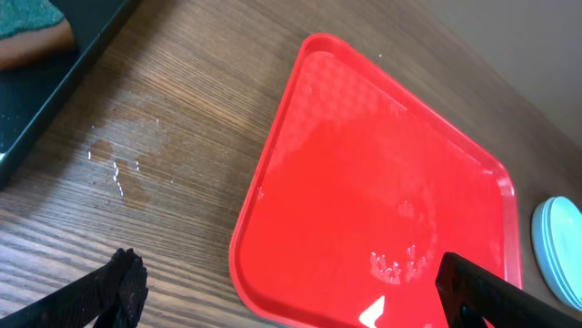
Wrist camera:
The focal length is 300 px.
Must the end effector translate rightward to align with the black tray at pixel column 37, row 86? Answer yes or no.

No

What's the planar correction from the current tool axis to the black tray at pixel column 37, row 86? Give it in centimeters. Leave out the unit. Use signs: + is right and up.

[-17, 3]

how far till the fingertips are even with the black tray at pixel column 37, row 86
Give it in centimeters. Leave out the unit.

13

